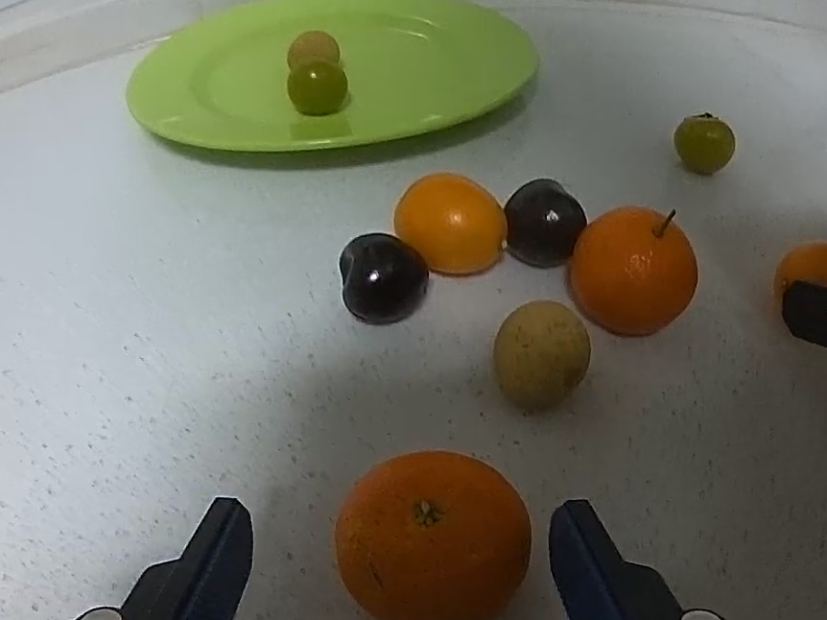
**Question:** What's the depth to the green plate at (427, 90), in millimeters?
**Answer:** 274 millimeters

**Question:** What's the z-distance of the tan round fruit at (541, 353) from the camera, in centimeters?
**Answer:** 15.2 centimeters

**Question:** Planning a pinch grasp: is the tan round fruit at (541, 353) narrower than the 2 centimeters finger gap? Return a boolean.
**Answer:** false

